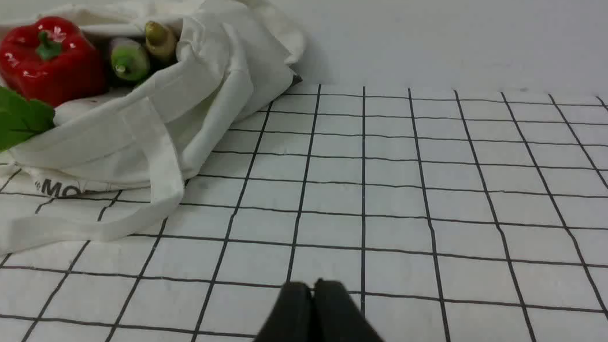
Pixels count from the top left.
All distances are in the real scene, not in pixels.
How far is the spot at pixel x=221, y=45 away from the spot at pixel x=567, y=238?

294 mm

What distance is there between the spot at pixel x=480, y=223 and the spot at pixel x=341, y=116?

180 mm

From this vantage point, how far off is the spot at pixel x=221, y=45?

416 mm

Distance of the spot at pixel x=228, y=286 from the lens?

325 mm

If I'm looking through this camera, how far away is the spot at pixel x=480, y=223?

390 mm

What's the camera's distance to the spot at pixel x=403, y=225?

383 mm

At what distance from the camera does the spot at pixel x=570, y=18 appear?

526 mm

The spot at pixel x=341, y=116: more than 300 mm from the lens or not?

Yes

